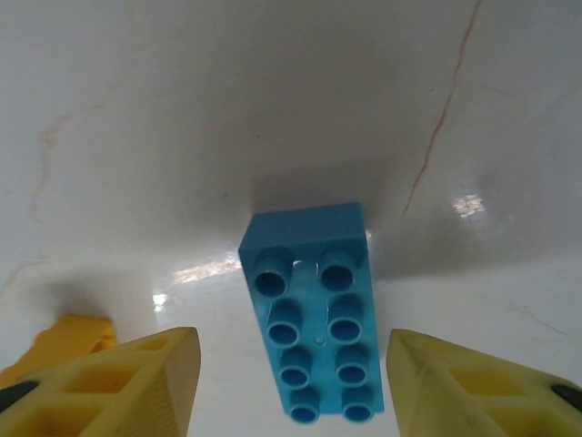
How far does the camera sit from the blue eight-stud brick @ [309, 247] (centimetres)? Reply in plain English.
The distance from the camera to the blue eight-stud brick @ [309, 247] is 8.5 cm.

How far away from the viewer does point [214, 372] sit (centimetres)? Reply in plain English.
Point [214, 372] lies at roughly 13.6 cm from the camera.

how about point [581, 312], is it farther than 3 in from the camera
Yes

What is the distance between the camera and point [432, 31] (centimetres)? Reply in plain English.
From the viewpoint of this photo, point [432, 31] is 7.9 cm away.

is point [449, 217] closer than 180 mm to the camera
Yes

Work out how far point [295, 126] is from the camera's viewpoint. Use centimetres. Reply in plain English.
The camera is separated from point [295, 126] by 9.1 cm.

